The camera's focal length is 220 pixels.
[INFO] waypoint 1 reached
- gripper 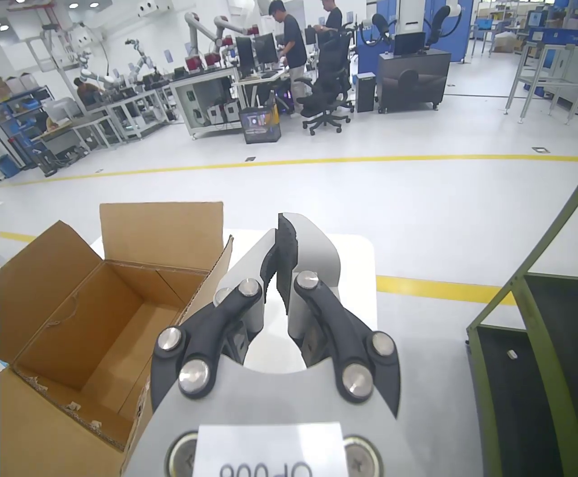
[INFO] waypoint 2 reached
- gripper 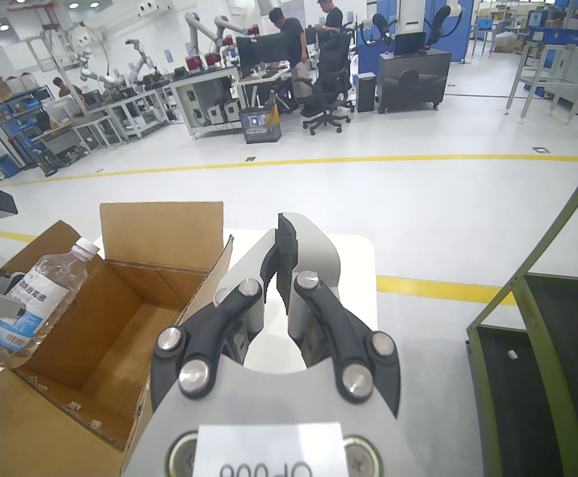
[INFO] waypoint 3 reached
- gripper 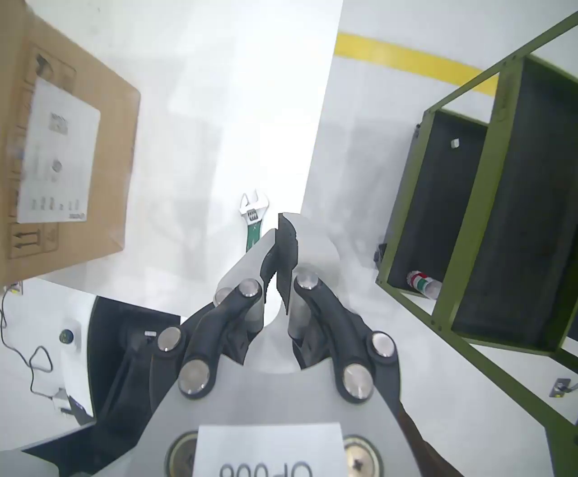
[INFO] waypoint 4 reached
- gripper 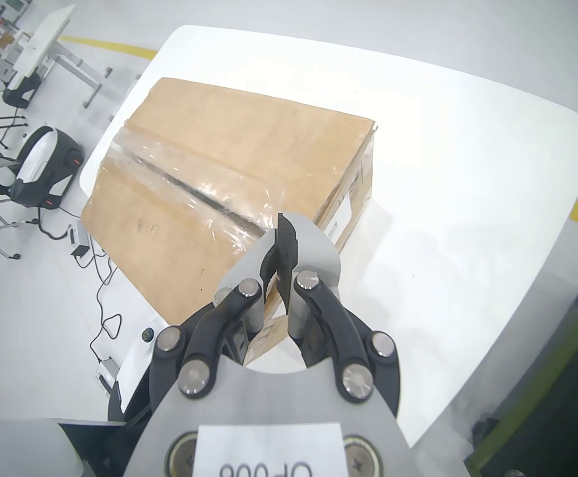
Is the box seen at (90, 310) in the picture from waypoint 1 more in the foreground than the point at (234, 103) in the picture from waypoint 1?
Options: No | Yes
Yes
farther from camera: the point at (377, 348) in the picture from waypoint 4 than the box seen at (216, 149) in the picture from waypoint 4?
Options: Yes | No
No
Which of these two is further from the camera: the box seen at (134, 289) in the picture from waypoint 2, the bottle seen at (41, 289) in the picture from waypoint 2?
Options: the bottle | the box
the box
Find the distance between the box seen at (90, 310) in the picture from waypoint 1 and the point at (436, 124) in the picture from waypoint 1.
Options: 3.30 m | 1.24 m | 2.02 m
3.30 m
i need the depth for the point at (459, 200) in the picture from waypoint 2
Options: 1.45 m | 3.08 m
1.45 m
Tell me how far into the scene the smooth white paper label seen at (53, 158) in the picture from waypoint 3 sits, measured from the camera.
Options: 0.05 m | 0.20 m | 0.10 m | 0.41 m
0.20 m
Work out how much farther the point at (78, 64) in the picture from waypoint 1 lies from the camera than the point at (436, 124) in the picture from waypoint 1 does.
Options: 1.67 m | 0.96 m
1.67 m
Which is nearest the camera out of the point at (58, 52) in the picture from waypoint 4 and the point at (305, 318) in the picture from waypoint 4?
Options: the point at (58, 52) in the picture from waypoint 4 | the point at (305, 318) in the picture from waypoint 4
the point at (305, 318) in the picture from waypoint 4
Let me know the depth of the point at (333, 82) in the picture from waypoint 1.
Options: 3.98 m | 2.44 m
2.44 m
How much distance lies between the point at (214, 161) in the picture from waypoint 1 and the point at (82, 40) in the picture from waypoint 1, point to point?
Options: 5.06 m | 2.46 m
5.06 m
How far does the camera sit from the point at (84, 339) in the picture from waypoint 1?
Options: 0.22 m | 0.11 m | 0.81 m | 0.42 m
0.42 m
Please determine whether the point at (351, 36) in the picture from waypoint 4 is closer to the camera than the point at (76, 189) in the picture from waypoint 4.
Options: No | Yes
Yes
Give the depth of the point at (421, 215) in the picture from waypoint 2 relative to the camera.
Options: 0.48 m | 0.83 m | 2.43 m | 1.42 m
1.42 m
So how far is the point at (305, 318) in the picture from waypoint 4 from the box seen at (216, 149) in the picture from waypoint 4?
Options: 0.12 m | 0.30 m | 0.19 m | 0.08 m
0.19 m
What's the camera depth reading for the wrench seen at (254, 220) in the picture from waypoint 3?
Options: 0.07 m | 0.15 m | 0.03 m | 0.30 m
0.30 m
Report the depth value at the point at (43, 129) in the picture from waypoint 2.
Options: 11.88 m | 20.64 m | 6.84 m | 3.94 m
3.94 m
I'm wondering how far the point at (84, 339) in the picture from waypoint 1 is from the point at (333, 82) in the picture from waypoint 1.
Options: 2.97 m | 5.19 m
2.97 m
